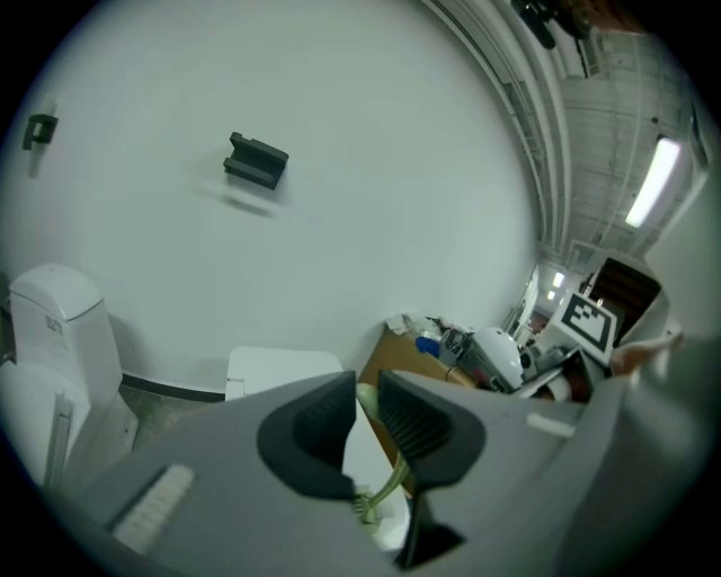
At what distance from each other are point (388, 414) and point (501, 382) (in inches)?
31.51

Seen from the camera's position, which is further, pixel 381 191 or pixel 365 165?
pixel 381 191

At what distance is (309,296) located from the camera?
67.1 centimetres

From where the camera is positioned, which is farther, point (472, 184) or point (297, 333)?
point (472, 184)

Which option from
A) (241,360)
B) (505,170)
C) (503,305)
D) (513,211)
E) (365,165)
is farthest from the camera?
(503,305)

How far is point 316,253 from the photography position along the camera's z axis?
0.61 m

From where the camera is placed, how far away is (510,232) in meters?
1.37

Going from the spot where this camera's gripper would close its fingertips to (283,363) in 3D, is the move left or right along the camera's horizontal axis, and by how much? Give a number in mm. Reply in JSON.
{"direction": "left", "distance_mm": 293}

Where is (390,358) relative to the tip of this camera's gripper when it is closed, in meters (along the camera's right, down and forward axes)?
(0.130, 0.330, 0.775)

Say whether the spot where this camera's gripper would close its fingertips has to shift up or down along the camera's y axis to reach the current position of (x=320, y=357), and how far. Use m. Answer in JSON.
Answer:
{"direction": "down", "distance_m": 0.224}

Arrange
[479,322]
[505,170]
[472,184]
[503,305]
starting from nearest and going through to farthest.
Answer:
[472,184] → [505,170] → [479,322] → [503,305]

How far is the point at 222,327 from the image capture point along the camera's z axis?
54.0cm

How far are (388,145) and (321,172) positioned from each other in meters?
0.30

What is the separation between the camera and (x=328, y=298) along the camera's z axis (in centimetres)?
71.7

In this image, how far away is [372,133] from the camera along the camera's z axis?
512mm

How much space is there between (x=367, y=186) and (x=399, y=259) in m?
0.37

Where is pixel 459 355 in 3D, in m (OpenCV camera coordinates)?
(0.447, 0.317, 0.717)

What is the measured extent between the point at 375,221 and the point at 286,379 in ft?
2.21

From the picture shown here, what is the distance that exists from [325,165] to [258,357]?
0.70 m

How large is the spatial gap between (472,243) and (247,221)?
4.240 feet

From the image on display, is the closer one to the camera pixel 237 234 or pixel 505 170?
pixel 237 234

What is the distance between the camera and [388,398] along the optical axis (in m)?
0.10

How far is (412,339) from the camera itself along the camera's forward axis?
2.656 feet

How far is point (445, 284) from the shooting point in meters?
1.07

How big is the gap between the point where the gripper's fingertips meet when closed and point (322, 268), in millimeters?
585

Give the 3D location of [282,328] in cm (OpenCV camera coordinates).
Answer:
(-35.3, 16.7, 66.8)

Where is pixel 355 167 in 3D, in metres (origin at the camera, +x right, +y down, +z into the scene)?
(-0.036, -0.451, 0.546)
